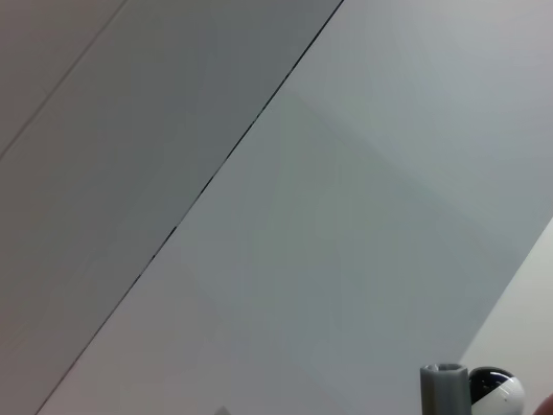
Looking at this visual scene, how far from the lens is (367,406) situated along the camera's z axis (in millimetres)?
787

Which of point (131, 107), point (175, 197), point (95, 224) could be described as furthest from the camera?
point (175, 197)

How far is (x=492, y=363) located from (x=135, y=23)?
7.614 feet

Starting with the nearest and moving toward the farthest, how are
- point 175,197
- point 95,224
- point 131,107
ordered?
point 131,107 → point 95,224 → point 175,197

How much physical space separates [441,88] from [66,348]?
0.580 m

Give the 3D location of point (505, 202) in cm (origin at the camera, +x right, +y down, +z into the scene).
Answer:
(30.0, -0.7, 83.3)

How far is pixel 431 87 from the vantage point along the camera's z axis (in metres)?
0.860

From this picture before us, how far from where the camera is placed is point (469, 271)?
32.15 inches

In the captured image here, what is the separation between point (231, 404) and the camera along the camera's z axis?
2.592ft

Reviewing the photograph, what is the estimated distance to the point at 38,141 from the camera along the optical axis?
1.519ft

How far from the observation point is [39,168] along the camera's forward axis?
1.592 feet

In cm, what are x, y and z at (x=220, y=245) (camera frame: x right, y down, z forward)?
(-7.3, 4.9, 82.4)

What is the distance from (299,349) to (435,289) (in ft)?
0.625

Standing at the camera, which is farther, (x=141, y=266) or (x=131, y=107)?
(x=141, y=266)

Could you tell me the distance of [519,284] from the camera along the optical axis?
8.305 ft

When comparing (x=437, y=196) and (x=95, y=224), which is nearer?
(x=95, y=224)

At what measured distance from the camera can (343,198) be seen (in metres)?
0.835

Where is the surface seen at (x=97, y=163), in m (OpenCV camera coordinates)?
(-0.154, -0.038, 0.556)

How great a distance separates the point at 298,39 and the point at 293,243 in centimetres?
26.3

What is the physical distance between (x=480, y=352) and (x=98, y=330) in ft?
6.569

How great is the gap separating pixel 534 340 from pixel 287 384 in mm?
1981

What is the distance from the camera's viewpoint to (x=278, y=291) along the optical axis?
81.4 centimetres

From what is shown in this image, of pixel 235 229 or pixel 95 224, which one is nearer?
pixel 95 224
